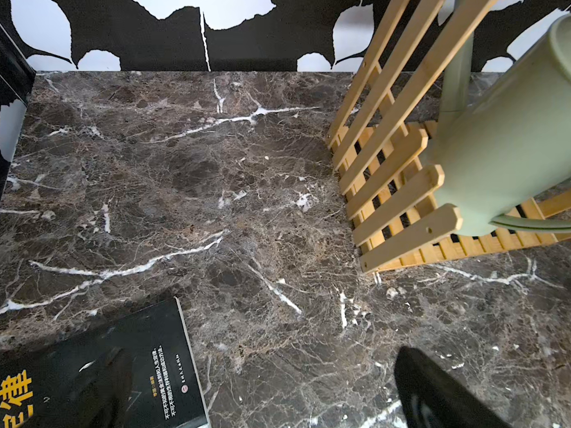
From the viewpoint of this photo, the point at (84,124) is 38.0 cm away.
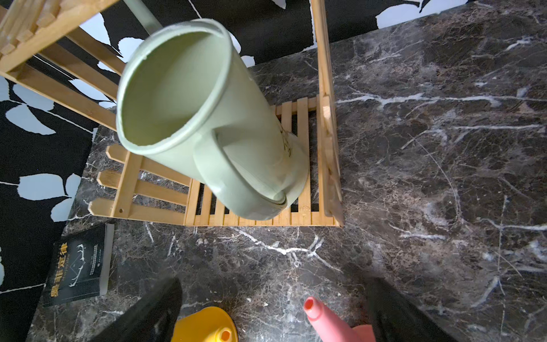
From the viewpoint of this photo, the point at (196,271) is 35.4 cm away.
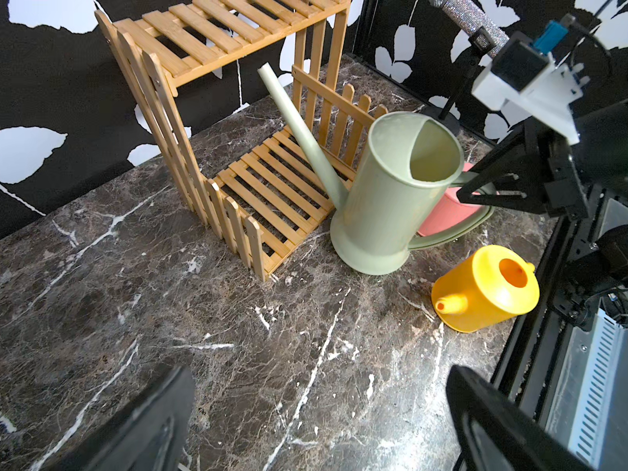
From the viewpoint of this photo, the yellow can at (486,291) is 34.9 cm away.
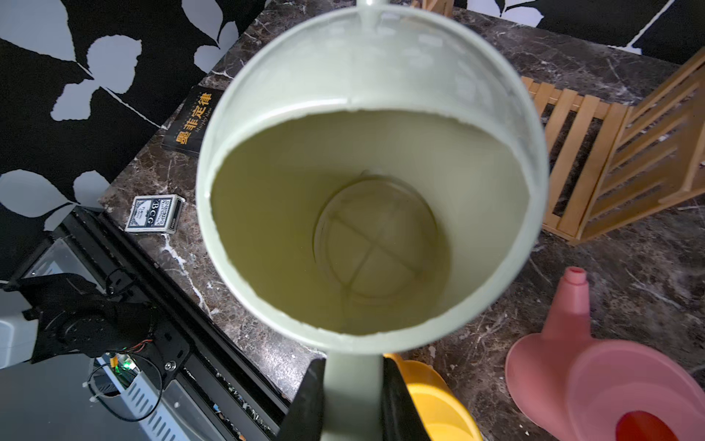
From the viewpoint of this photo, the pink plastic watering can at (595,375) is 19.2 cm away.
